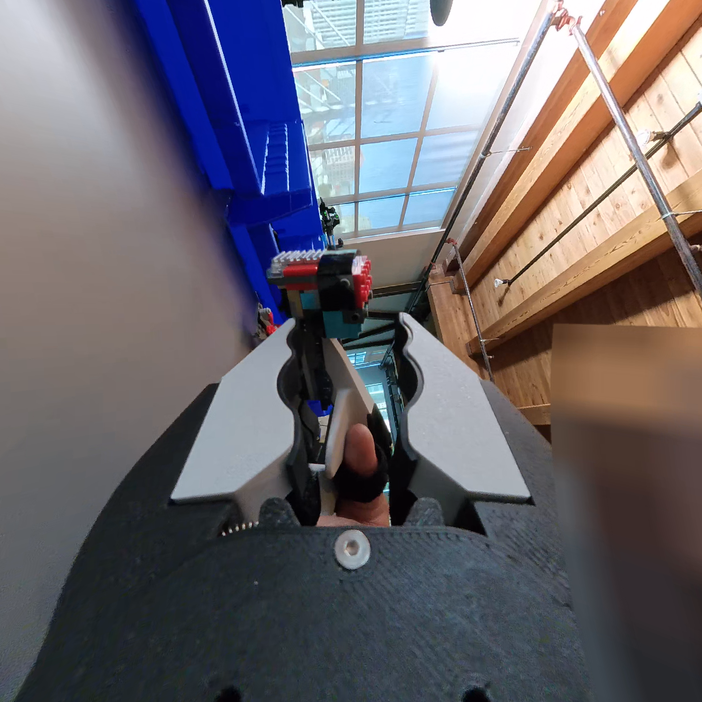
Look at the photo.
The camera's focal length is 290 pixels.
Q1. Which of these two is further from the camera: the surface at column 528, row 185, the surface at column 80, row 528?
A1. the surface at column 528, row 185

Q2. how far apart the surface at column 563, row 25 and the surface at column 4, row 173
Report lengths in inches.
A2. 136.0 inches

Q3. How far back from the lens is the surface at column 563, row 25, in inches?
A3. 83.3 inches

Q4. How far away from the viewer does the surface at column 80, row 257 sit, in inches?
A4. 5.2 inches

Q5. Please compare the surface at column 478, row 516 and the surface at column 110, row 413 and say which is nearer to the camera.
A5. the surface at column 478, row 516

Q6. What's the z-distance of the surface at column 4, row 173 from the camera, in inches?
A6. 4.1 inches

